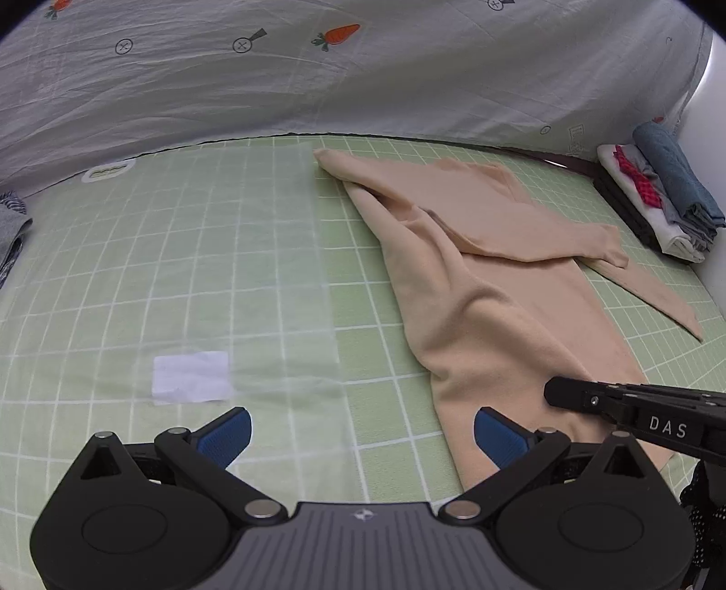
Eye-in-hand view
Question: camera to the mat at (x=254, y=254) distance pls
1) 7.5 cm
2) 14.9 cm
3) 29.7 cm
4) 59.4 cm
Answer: 3)

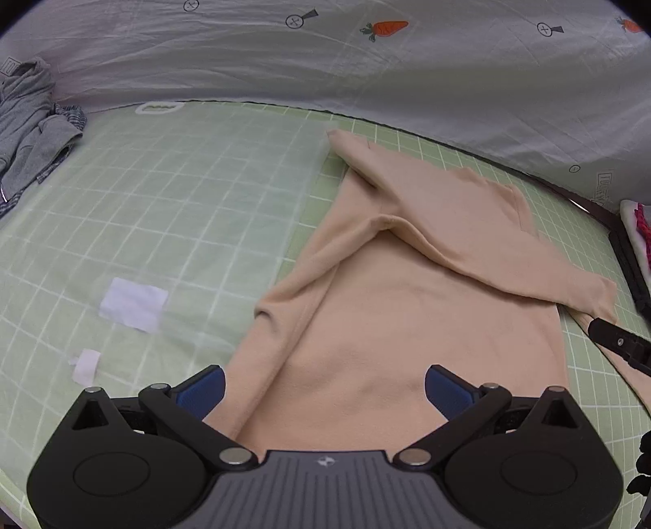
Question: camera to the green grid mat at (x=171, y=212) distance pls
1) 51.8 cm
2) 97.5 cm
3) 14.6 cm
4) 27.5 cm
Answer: 4)

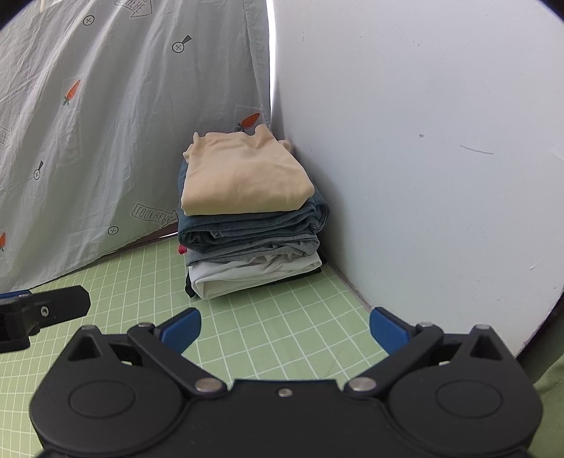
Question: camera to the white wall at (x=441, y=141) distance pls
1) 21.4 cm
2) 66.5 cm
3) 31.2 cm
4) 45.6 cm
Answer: 1)

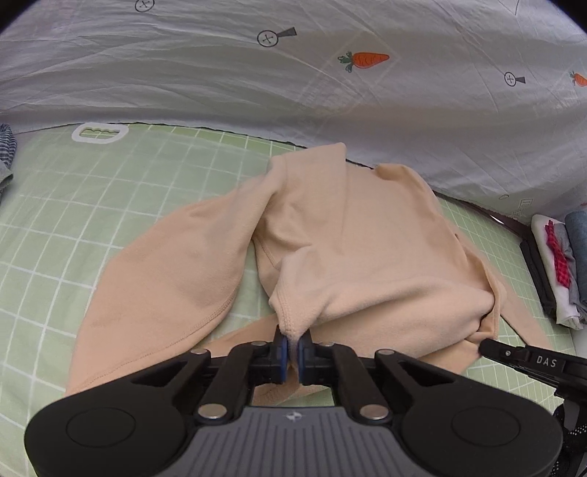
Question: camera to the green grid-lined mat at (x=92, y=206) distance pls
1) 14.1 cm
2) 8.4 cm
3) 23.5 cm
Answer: 3)

